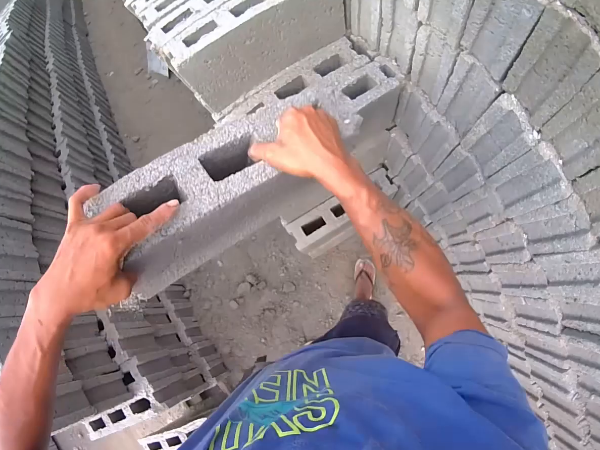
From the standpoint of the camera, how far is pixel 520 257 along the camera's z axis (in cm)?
55.9

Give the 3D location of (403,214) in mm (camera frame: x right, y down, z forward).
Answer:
(119, -13, 345)

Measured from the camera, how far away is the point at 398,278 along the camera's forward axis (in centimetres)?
33.3

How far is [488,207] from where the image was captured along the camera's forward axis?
0.613 m

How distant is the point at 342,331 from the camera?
2.220 ft

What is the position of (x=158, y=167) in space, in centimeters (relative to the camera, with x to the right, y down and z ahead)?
(-16.5, -6.9, 33.4)

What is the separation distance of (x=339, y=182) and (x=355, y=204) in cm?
3.0

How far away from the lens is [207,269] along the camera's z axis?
53.06 inches

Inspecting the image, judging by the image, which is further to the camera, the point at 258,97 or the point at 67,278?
the point at 258,97

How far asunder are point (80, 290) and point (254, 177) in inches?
8.95

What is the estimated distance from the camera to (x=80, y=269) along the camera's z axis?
0.230 metres

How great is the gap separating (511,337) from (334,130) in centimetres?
80.9

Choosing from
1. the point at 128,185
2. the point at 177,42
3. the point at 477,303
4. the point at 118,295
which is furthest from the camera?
the point at 477,303

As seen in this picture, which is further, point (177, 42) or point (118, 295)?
point (177, 42)

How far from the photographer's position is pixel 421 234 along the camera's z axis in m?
0.340

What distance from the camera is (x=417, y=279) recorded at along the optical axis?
0.319 m

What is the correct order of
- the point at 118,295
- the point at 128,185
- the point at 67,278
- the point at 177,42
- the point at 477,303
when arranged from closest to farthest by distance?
the point at 67,278 → the point at 118,295 → the point at 128,185 → the point at 177,42 → the point at 477,303

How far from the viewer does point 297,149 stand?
1.137 ft

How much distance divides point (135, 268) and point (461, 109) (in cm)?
64.5

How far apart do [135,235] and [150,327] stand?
0.865 m

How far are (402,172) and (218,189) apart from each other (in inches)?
29.92

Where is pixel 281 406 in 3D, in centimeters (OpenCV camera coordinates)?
(-1.7, 18.6, 28.1)

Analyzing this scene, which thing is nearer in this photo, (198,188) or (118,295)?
(118,295)
